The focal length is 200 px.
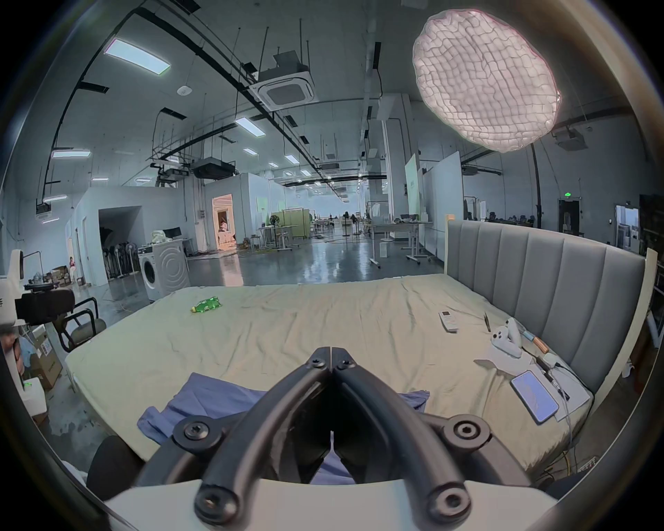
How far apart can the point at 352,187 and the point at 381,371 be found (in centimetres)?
752.8

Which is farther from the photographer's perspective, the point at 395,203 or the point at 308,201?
the point at 308,201

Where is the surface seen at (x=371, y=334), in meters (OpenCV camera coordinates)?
(0.135, 0.237, 0.644)

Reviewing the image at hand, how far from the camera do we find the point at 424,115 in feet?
17.24

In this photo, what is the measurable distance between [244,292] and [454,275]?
1.28 metres

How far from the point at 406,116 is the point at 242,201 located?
21.592 ft

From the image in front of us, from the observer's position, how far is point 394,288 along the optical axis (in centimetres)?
103.1

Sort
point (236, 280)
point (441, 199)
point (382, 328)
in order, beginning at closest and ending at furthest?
point (382, 328) < point (441, 199) < point (236, 280)

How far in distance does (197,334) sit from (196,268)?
5024 millimetres

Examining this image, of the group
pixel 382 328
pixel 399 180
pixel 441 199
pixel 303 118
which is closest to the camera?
pixel 382 328

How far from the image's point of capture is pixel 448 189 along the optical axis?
8.656 ft

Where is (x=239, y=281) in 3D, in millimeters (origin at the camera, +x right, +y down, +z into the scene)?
(-1641, 280, 3245)

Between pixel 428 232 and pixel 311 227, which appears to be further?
pixel 311 227

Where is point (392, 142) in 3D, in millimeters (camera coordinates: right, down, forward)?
(1906, -3889, 5249)

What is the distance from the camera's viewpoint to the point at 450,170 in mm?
2451

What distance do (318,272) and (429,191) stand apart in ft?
9.11

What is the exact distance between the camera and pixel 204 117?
4401 millimetres

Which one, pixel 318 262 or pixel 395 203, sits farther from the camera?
pixel 395 203

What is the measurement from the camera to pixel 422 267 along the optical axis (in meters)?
3.08

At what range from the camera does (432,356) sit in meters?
0.48

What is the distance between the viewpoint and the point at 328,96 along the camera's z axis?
488.3 centimetres

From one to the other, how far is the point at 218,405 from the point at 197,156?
8552 mm

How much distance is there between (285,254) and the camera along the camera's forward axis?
5207 mm
